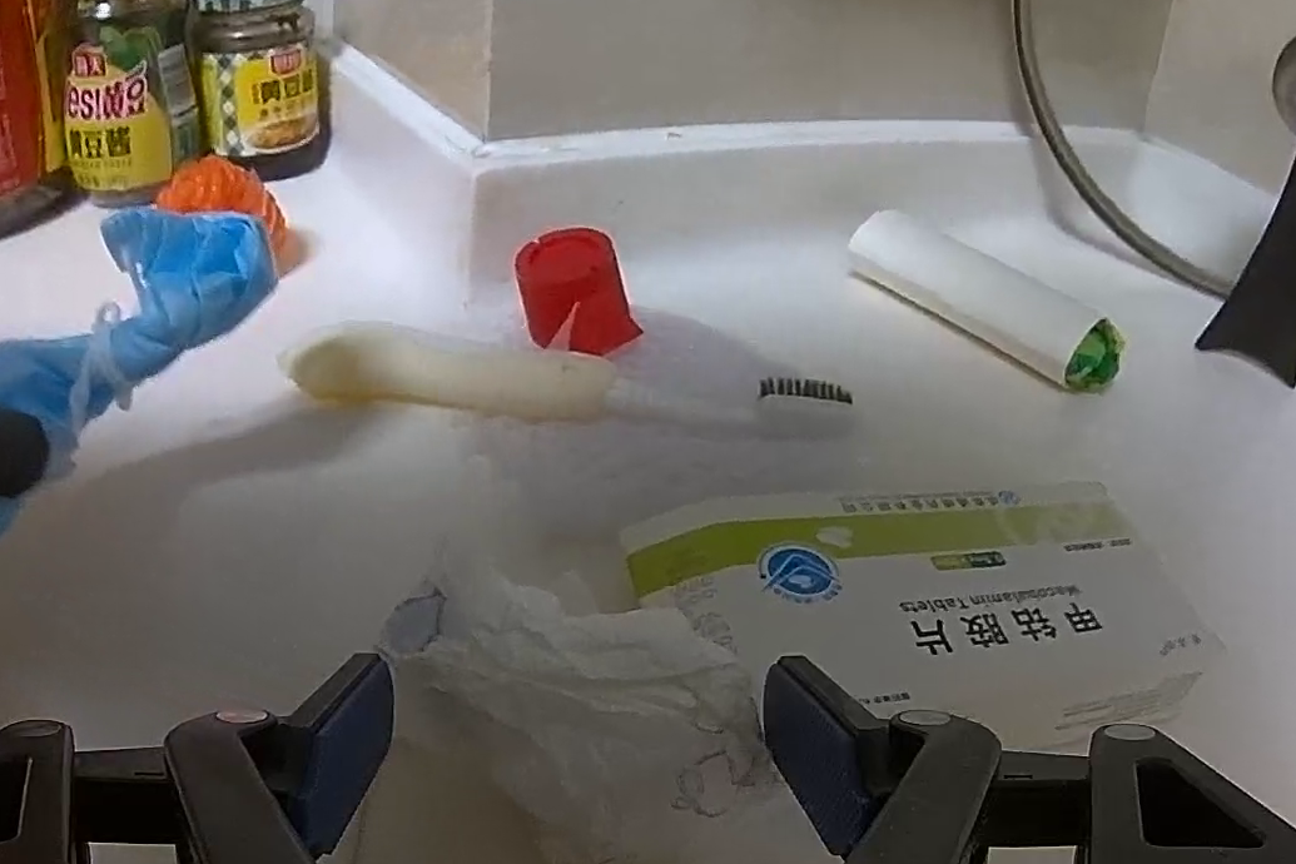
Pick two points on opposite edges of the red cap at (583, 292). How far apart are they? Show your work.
Physical span ≈ 3.3 cm
Edges: (523, 312), (623, 279)
Span in pixels = √((623 − 523)² + (312 − 279)²) = 105 px
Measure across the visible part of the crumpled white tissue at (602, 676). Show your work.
Physical span ≈ 4.3 cm
Edges: (502, 792), (663, 607)
Span in pixels = √((663 − 502)² + (792 − 607)²) = 245 px
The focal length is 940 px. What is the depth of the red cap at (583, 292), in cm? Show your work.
Depth = focal length × physical span ÷ span in pixels = 940 × 3.3 ÷ 105 = 29.5 cm
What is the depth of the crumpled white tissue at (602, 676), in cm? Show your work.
Depth = focal length × physical span ÷ span in pixels = 940 × 4.3 ÷ 245 = 16.5 cm
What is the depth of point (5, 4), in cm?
32.6
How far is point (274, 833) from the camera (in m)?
0.07
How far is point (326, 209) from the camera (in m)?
0.41
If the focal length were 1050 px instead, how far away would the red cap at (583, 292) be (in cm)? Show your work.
Depth = focal length × physical span ÷ span in pixels = 1050 × 3.3 ÷ 105 = 33.0 cm
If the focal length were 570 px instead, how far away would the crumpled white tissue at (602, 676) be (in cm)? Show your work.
Depth = focal length × physical span ÷ span in pixels = 570 × 4.3 ÷ 245 = 10.0 cm
